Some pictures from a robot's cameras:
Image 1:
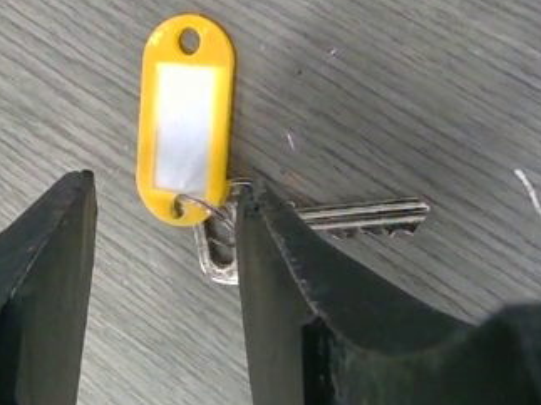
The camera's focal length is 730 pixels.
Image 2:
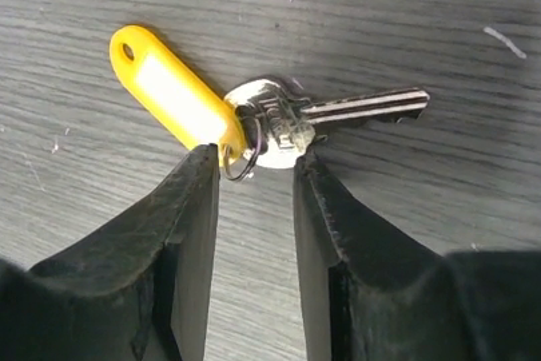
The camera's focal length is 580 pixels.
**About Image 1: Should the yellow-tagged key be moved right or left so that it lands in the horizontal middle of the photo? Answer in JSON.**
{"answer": "right"}

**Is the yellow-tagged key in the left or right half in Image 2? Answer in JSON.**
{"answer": "left"}

